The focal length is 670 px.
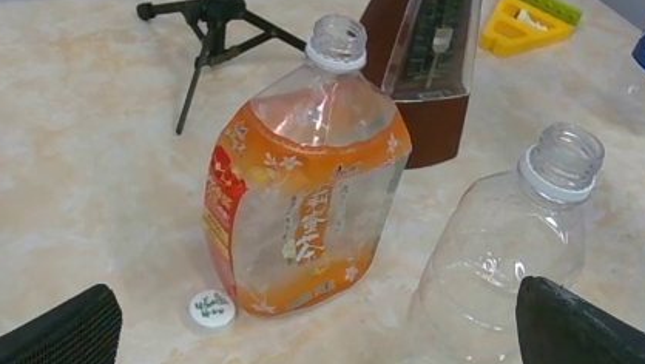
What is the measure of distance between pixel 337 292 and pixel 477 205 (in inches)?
6.79

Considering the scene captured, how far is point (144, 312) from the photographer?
16.63 inches

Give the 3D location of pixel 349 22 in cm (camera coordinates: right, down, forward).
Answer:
(1.4, -8.2, 34.6)

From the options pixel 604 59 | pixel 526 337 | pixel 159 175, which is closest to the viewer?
pixel 526 337

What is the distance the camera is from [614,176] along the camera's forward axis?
0.620 metres

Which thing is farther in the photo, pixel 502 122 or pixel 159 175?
pixel 502 122

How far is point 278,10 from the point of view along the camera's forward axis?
73.7 centimetres

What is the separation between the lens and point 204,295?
0.428 metres

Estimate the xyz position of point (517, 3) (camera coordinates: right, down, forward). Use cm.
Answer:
(23.7, -21.5, 81.7)

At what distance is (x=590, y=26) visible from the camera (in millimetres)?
848

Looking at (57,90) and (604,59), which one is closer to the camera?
(57,90)

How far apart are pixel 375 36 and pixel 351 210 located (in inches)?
7.41

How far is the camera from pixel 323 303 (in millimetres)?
453

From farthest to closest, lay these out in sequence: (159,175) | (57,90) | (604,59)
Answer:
(604,59) > (57,90) > (159,175)

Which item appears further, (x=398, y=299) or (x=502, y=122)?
(x=502, y=122)

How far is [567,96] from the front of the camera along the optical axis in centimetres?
71.3

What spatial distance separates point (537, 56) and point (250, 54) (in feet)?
1.089

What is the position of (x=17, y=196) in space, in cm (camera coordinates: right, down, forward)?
(-21.8, 1.1, 47.4)

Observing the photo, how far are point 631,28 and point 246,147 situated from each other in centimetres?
69.8

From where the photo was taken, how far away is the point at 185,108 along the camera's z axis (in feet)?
1.827

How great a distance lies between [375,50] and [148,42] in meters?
0.236

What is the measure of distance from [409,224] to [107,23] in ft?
1.188

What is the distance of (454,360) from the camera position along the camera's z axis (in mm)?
335
